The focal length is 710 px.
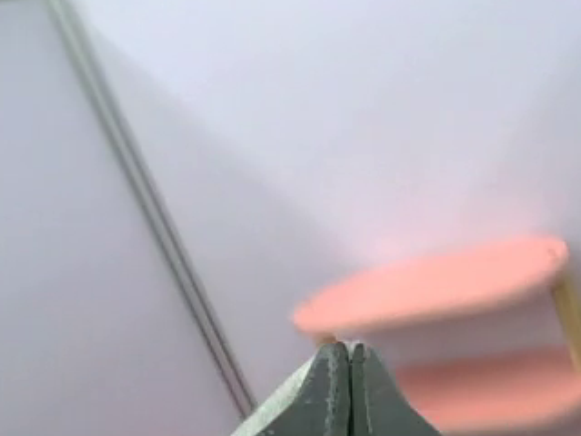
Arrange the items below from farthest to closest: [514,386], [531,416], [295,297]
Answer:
1. [295,297]
2. [514,386]
3. [531,416]

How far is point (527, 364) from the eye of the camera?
939 mm

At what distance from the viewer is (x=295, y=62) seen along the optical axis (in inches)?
40.25

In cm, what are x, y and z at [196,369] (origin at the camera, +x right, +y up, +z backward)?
(-16.2, -26.6, -125.2)

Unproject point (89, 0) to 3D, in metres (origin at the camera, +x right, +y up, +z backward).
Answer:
(-0.311, 0.338, -1.166)

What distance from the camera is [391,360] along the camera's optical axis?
1.115 metres

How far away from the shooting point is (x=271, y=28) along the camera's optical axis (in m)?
1.021

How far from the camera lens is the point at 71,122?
116.1 cm

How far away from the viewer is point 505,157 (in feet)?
2.985

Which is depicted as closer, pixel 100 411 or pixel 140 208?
pixel 100 411

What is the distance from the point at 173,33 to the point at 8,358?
52.7 cm

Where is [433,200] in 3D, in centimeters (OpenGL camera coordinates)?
(20.0, 2.4, -98.7)

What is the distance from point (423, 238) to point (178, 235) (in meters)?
0.452

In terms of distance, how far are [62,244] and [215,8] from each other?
0.416m

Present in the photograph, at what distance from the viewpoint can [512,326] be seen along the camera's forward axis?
98.1cm

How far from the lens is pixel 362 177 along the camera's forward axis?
1.032 m

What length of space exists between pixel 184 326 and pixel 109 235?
0.675 feet

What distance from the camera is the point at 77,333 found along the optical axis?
3.574ft

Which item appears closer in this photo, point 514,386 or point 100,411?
point 514,386

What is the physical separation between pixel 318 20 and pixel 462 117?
236mm

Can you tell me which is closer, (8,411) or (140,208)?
(8,411)

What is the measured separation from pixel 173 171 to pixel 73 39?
10.20 inches

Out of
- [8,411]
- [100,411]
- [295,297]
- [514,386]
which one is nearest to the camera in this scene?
[514,386]
